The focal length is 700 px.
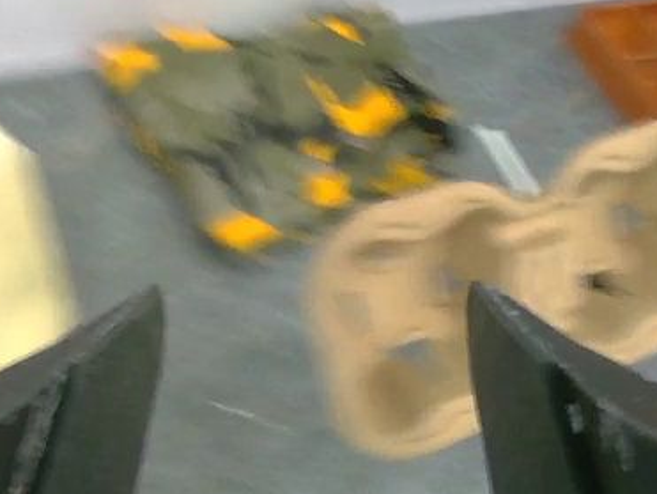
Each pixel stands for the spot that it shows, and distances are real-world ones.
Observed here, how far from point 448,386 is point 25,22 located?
0.55 m

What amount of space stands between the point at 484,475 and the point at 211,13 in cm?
51.2

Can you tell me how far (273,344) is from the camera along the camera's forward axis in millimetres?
579

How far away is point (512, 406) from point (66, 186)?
0.57 meters

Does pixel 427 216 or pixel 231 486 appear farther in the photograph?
pixel 231 486

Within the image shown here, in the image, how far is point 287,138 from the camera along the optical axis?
645 mm

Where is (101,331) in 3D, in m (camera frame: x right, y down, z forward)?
(-0.037, 0.014, 0.115)

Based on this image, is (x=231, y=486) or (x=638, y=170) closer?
(x=638, y=170)

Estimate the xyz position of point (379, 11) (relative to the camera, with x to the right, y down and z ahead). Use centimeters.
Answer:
(5.5, -25.2, 73.3)

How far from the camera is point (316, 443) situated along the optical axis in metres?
0.54

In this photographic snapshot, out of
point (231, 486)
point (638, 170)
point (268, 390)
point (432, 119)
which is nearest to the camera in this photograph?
point (638, 170)

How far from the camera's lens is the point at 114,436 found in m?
0.12

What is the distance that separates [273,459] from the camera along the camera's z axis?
531 mm

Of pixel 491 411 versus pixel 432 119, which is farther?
pixel 432 119

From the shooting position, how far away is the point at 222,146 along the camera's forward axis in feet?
2.05

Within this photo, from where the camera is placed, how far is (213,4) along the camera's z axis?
2.299 feet

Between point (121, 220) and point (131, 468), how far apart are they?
51.0 centimetres

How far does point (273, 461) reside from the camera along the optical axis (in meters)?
0.53

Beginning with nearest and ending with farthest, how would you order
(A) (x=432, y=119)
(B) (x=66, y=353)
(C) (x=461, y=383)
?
(B) (x=66, y=353)
(C) (x=461, y=383)
(A) (x=432, y=119)

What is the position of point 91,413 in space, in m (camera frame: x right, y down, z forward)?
(-0.036, 0.025, 0.105)

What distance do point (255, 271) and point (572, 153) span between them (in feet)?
1.26

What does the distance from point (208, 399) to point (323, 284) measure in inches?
12.11

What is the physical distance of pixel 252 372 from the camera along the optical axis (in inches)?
22.17
